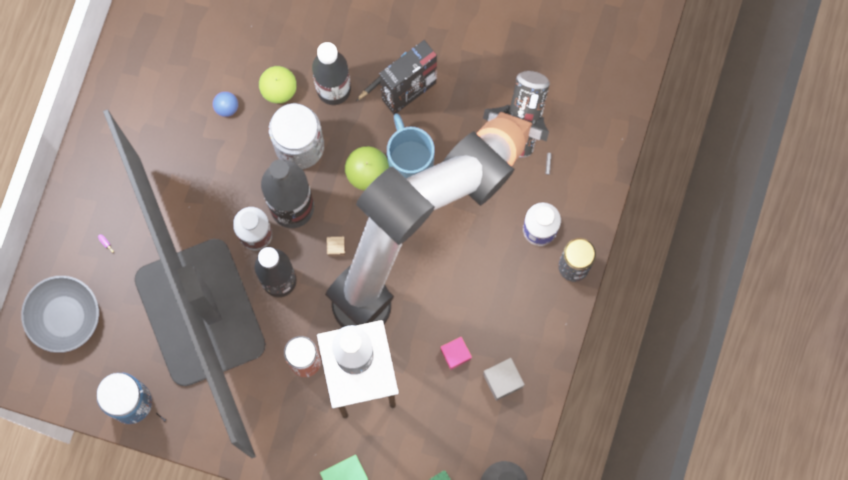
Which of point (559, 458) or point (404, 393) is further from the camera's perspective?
point (559, 458)

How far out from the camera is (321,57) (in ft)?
10.05

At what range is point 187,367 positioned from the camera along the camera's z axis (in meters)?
3.19

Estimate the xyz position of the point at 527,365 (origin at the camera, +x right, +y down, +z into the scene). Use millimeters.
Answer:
(175, 212, 3206)

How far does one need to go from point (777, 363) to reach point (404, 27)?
1327mm

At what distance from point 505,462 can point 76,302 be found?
795 millimetres

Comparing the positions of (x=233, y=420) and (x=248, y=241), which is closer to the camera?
(x=233, y=420)

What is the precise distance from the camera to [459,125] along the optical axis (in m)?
3.28

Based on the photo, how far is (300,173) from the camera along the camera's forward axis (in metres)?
3.06

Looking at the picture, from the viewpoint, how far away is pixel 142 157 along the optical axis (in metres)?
3.27

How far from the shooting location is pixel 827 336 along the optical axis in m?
4.16

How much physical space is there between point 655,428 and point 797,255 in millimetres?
1088

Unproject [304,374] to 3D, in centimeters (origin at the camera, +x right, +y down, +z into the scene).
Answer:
(-19.9, 22.4, 315.8)

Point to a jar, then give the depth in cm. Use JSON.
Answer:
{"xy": [124, 398], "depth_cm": 306.1}

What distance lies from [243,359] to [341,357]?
0.46 metres

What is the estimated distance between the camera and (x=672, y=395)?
3119 mm

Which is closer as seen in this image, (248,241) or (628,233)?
(248,241)

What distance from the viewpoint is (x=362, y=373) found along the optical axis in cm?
290.5
